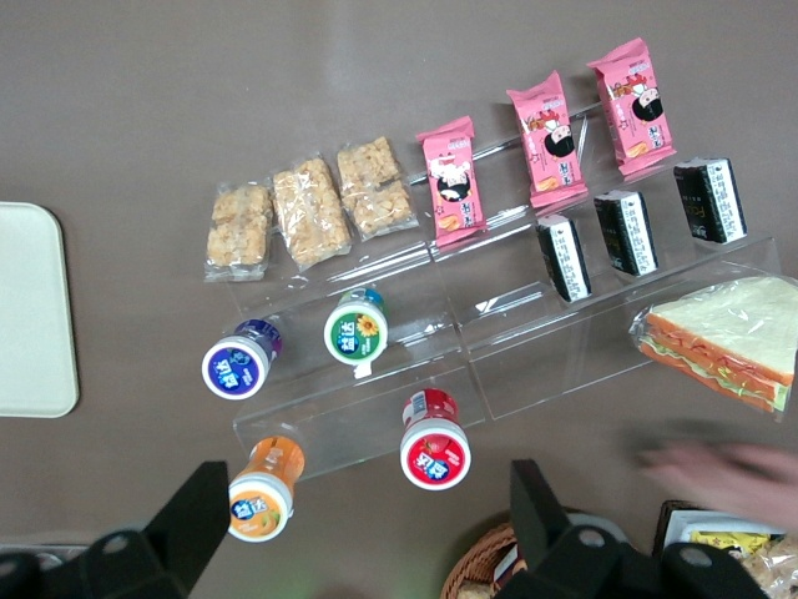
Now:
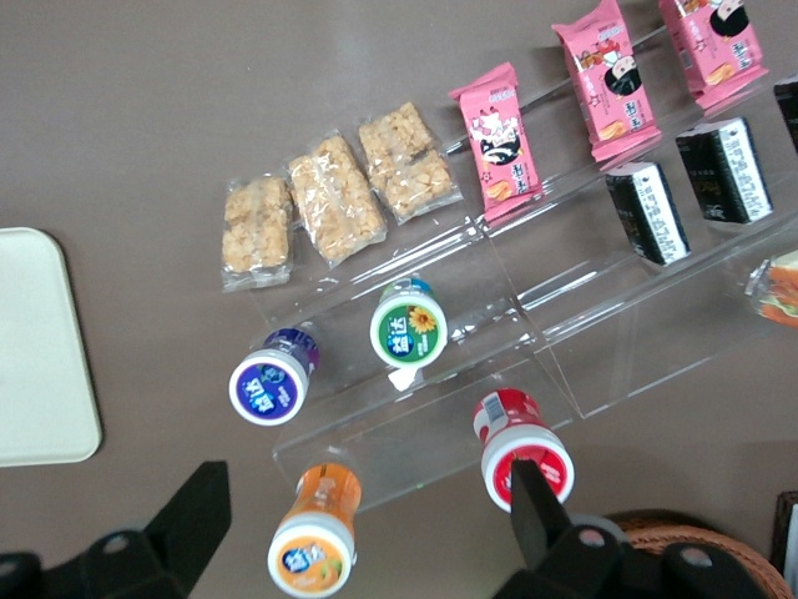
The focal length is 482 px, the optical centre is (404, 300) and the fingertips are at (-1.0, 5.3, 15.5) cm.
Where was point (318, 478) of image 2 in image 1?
[269, 447]
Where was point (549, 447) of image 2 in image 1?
[453, 437]
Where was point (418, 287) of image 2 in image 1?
[369, 298]
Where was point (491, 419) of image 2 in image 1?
[415, 412]
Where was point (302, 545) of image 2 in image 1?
[249, 498]
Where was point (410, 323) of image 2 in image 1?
[358, 327]
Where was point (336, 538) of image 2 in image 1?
[277, 495]
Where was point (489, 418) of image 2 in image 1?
[413, 411]
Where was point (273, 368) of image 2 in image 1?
[241, 353]
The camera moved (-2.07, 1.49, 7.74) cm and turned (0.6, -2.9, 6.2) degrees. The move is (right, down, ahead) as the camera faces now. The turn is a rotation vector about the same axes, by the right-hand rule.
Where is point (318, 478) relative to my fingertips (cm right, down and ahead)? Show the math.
Same point in image 1: (269, 447)
Lens distortion: small
With the camera's turn undone = (269, 447) rotated by (-0.6, 2.9, -6.2) degrees = (311, 463)
Parallax in y = 463 - 478 = -15 px
Pixels from centre = 463 - 300 = 163 px
Depth = (focal length · move down - pixels from centre · move ahead) / parallax = (482 · 1.49 - 163 · 7.74) / (-15) = (718.18 - 1261.62) / (-15) = -543.44 / (-15) = 36.2 cm
Right of the camera = (x - centre x) · depth / focal length = (318 - 404) · 36.2 / 482 = -6.5 cm
Down from the camera = (y - centre y) · depth / focal length = (478 - 300) · 36.2 / 482 = 13.4 cm
From the fingertips = (right, down, depth) - fingertips = (-6.5, 13.4, 36.2) - (-1.0, 5.3, 15.5) = (-5.5, 8.1, 20.7) cm
Is that point where the fingertips would close? no
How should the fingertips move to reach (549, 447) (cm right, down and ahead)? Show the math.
Same point in image 1: (453, 437)
Lens distortion: small
With the camera's turn undone = (453, 437) rotated by (-0.6, 2.9, -6.2) degrees = (493, 436)
Parallax in x = 493 - 549 = -56 px
Pixels from centre = 493 - 404 = 89 px
Depth = (focal length · move right - pixels from centre · move ahead) / parallax = (482 · (-2.07) - 89 · 7.74) / (-56) = (-997.74 - 688.86) / (-56) = -1686.6 / (-56) = 30.1 cm
Right of the camera = (x - centre x) · depth / focal length = (549 - 404) · 30.1 / 482 = 9.1 cm
Down from the camera = (y - centre y) · depth / focal length = (447 - 300) · 30.1 / 482 = 9.2 cm
From the fingertips = (right, down, depth) - fingertips = (9.1, 9.2, 30.1) - (-1.0, 5.3, 15.5) = (10.1, 3.9, 14.6) cm
Is that point where the fingertips would close? no
